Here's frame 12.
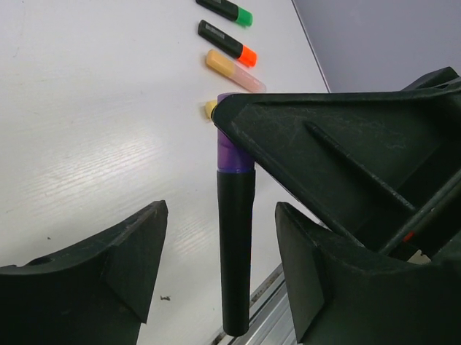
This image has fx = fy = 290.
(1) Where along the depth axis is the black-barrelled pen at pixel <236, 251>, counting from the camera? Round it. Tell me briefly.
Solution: Approximately 0.12 m.
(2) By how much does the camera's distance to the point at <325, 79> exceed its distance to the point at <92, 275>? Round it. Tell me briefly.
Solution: Approximately 0.62 m.
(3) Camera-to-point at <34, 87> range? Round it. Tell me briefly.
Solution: The camera is 0.26 m from the point at <34, 87>.
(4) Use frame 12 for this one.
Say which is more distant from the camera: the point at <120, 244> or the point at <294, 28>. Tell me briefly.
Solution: Looks like the point at <294, 28>.
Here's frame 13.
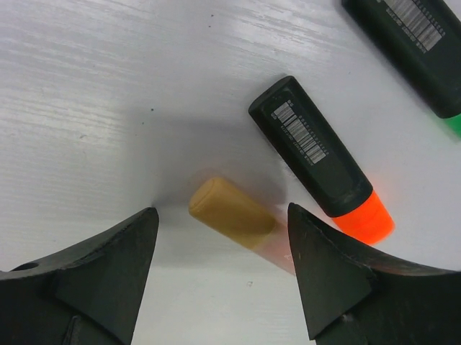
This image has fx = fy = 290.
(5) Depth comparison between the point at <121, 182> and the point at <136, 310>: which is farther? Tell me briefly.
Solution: That's the point at <121, 182>.
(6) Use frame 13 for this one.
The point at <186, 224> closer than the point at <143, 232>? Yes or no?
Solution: No
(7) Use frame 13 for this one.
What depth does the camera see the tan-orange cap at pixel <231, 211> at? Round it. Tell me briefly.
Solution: About 0.14 m.
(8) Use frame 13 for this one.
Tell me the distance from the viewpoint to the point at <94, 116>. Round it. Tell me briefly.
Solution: Maybe 0.12 m.
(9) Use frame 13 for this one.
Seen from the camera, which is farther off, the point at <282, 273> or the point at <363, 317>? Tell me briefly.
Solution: The point at <282, 273> sits farther back.
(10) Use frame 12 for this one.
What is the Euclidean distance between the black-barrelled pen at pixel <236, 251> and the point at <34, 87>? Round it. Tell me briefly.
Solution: Looks like 0.25 m.
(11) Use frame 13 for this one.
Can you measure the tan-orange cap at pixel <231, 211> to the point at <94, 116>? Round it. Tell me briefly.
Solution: The distance is about 0.07 m.
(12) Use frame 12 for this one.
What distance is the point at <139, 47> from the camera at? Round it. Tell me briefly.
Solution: The depth is 0.34 m.
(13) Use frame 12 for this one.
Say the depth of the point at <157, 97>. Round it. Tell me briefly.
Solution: About 0.34 m from the camera.
